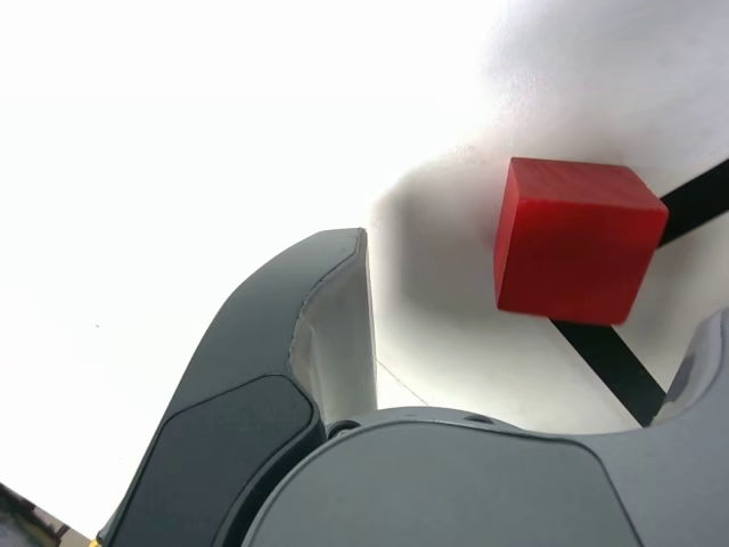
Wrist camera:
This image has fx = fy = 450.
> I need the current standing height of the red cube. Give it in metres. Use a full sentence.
The red cube stands 0.048 m high.
